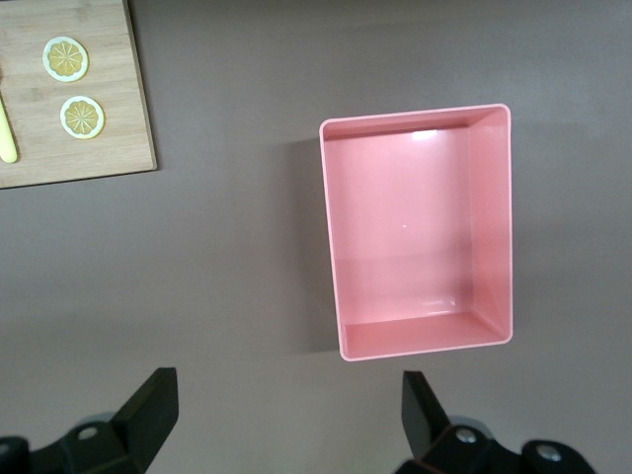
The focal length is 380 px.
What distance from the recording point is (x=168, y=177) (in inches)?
22.38

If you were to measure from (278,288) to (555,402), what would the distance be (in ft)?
1.70

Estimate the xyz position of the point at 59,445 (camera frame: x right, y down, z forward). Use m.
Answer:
(-0.069, 0.056, 0.102)

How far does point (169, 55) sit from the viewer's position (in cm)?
54.0

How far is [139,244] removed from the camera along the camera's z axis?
58.3 cm

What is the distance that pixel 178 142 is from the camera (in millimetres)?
561

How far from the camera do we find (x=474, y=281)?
61.0 centimetres

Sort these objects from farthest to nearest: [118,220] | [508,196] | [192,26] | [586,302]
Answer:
[586,302] > [118,220] > [192,26] > [508,196]

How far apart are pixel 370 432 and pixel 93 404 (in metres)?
0.47

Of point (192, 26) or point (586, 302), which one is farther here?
point (586, 302)

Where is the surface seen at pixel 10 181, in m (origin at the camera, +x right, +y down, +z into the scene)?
(-0.448, -0.083, 0.551)

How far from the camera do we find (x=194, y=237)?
58.5 cm

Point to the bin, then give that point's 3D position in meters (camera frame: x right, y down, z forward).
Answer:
[422, 232], at (0.162, -0.009, 0.596)

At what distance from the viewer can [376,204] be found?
0.59 metres

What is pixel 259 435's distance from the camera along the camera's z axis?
646mm

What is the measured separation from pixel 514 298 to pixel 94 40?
0.74 metres

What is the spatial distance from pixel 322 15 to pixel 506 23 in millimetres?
267

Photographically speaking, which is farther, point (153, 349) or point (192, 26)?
point (153, 349)
